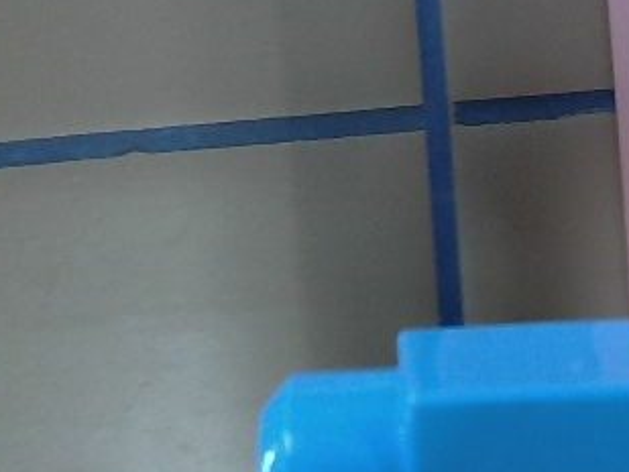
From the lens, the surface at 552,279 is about 15.3 in away.
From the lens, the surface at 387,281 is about 15.5 in away.
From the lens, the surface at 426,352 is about 5.5 in away.
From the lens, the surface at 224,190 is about 15.6 in away.
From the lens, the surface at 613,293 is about 15.2 in away.
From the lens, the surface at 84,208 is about 15.9 in away.
